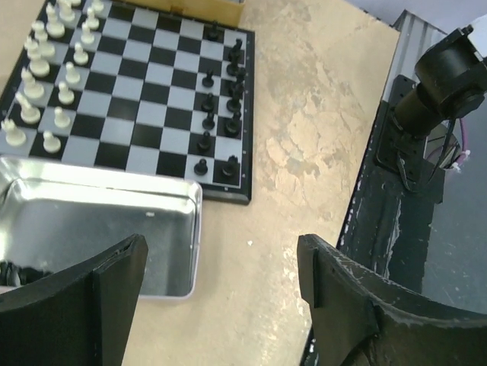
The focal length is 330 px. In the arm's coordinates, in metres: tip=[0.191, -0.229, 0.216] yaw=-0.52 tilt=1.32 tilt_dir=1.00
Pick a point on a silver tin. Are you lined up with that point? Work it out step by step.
Silver tin: at (68, 221)
Where the gripper would land, going straight down: (186, 305)
Offset right in the image ~ -0.125 m
Offset up in the image ~ 0.074 m
Image right, in the arm's axes = (cos(yaw), sin(yaw)) = (cos(-0.52), sin(-0.52)) = (0.868, -0.497)
Image up, in the arm's axes = (-sin(yaw), cos(yaw)) = (0.497, 0.868)
Move = offset right * image right + offset up * image up = -0.125 * (0.868, -0.497) + 0.074 * (0.497, 0.868) = (-0.072, 0.126) m
Goal = tip + move = (0.191, -0.229) + (-0.072, 0.126) = (0.119, -0.103) m
Distance to move = sqrt((-0.072)**2 + 0.126**2) = 0.145 m
Lined up (within 0.02 m)? 0.145 >= 0.02, so no
